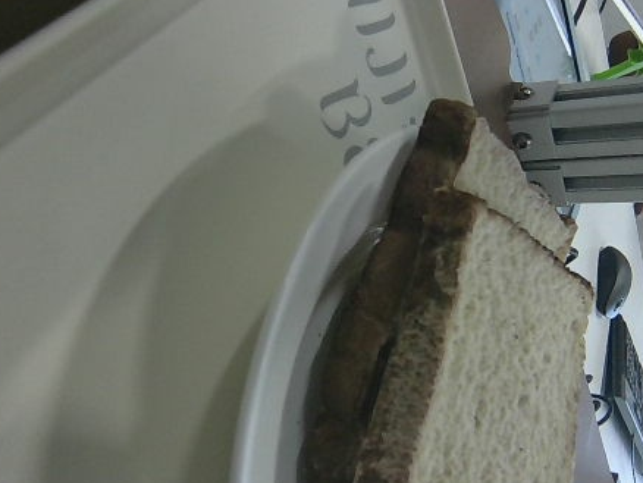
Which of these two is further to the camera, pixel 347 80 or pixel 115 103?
pixel 347 80

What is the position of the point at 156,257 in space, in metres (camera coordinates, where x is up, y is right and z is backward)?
(-0.004, -0.040, -0.168)

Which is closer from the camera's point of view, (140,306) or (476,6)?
(140,306)

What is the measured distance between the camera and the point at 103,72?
0.15 m

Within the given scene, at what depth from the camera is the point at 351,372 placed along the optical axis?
0.583 feet

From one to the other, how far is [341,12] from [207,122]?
0.264 feet

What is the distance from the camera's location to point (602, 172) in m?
0.36

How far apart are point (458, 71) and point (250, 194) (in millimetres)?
137

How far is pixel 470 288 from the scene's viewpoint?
18.2cm

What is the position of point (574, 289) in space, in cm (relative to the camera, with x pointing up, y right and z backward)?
(-1.7, 9.0, -23.9)

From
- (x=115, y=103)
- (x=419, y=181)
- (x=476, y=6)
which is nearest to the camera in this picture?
(x=115, y=103)

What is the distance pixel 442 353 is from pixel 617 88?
234 mm

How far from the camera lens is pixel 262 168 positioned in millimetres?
201

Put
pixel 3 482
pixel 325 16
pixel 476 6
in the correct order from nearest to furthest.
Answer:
pixel 3 482, pixel 325 16, pixel 476 6

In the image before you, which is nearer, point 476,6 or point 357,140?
point 357,140

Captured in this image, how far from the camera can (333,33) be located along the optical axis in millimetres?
233

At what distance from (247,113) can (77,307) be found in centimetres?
7.5

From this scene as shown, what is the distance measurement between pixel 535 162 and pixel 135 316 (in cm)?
27.6

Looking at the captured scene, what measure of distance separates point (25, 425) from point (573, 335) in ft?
0.57

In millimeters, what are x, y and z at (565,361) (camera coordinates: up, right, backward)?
(-41, 83, -228)

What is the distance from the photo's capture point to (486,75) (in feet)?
1.14

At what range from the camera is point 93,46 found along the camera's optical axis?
0.15 m

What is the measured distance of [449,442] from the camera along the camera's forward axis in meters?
0.18
